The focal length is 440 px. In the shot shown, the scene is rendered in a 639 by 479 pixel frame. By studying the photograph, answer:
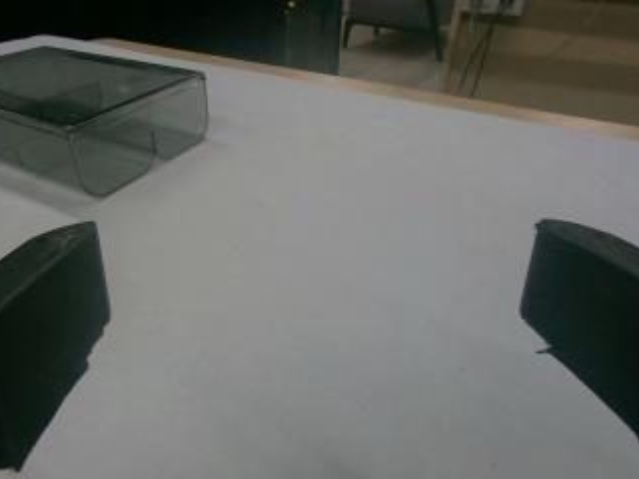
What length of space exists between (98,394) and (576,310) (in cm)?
15.1

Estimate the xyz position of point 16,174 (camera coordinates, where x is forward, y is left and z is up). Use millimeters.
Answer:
(279, 207, 45)

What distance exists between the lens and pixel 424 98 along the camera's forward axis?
19.22 inches

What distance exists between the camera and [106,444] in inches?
5.40

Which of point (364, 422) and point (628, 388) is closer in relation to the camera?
point (628, 388)

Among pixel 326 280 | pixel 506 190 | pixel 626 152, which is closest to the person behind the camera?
pixel 326 280

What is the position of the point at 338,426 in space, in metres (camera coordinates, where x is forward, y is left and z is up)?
(0.148, -0.006, -0.063)

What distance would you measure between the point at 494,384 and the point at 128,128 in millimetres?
235

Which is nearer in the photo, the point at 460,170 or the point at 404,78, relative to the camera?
the point at 460,170

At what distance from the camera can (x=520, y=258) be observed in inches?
9.00

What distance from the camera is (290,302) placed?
195mm

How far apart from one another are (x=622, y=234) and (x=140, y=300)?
25.3 cm

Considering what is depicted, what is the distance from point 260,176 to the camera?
11.50 inches

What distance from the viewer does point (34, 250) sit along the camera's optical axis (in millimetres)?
71

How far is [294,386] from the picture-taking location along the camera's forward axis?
16.0 centimetres

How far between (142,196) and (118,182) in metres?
0.018

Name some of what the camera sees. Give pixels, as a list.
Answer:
- box (60, 110)

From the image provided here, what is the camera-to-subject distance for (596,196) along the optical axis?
11.11 inches
